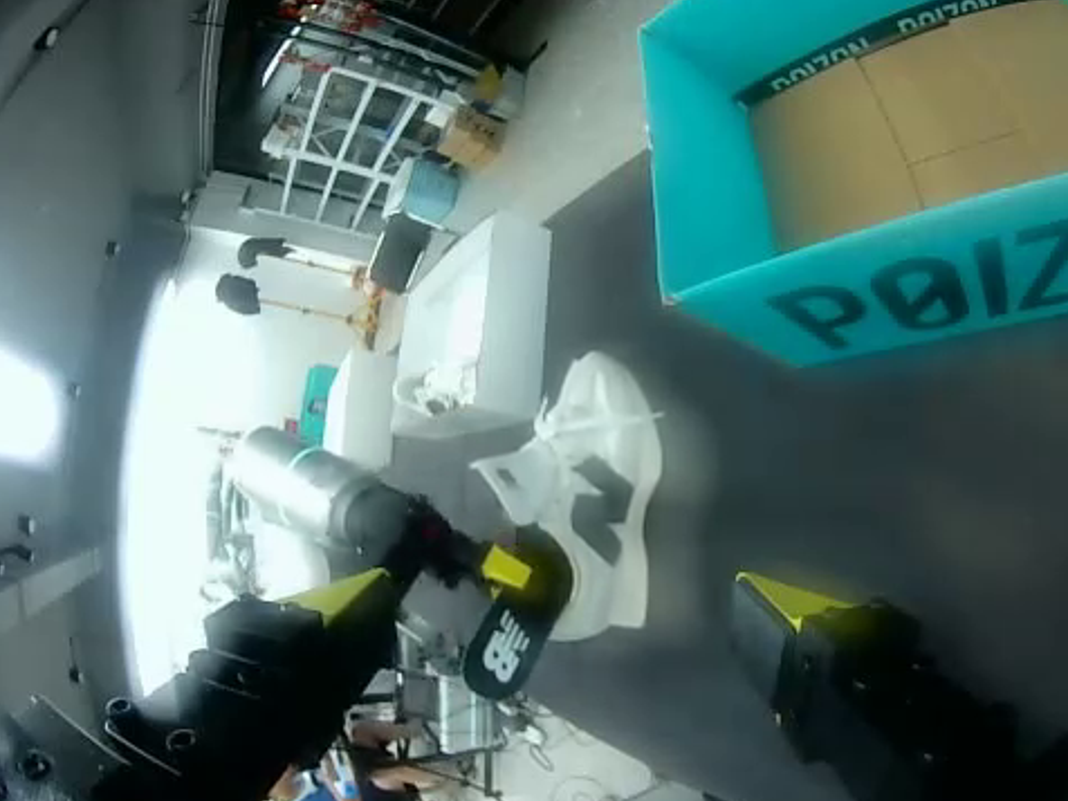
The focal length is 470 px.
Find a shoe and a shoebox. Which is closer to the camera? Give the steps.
Shoe: at (579, 481), depth ~ 42.2 cm
Shoebox: at (472, 140), depth ~ 285.6 cm
Depths: 42.2 < 285.6
Closer to the camera: shoe
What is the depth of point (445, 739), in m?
1.708
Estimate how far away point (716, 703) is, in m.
0.341
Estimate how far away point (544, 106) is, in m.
2.562
